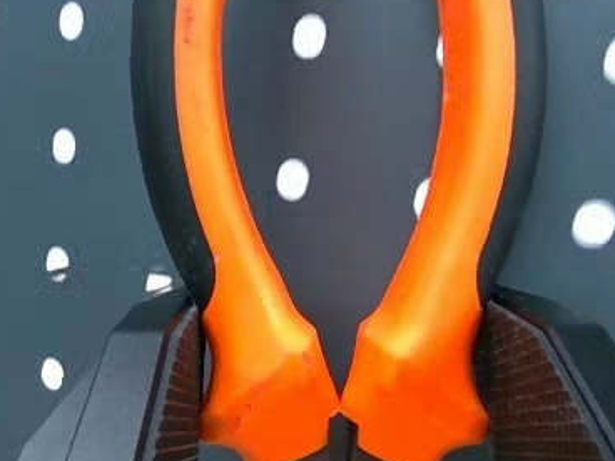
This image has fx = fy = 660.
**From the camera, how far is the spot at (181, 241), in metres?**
0.086m

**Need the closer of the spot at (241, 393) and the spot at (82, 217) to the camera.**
the spot at (241, 393)

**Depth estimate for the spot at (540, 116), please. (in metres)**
0.094m

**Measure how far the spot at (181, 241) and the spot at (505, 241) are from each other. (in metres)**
0.044m

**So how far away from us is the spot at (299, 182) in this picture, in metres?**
0.114m

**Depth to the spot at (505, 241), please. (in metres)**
0.092m

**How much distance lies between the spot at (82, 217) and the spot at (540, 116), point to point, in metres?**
0.083m

